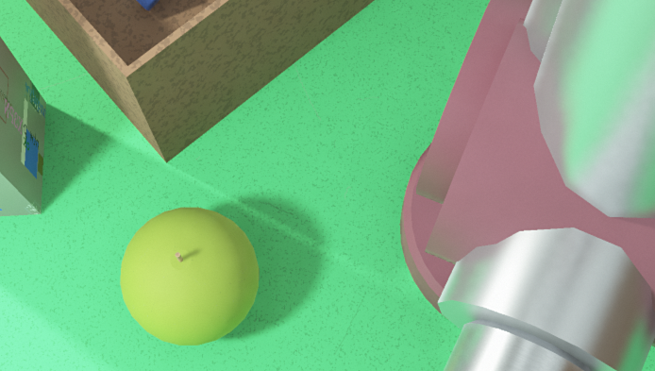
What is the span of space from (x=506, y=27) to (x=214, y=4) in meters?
0.162

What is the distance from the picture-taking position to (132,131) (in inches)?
22.72

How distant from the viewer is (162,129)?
0.531 metres

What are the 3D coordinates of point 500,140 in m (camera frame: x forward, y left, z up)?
(0.330, -0.060, 0.016)

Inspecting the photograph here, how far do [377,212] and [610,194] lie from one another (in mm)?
250

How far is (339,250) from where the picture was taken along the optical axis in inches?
21.73

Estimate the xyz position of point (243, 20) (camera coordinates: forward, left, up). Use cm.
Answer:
(49.8, 4.5, 8.7)

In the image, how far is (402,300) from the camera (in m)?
0.542

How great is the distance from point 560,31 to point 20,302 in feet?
1.198

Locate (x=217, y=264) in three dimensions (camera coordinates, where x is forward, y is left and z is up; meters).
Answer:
(0.482, 0.056, -0.041)

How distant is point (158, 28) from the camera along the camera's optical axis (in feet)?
1.958

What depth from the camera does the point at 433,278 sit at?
20.12 inches

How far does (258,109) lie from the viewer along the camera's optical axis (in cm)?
58.2

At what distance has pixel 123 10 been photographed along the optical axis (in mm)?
601

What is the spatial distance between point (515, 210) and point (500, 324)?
42 millimetres

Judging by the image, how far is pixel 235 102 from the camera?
1.882ft
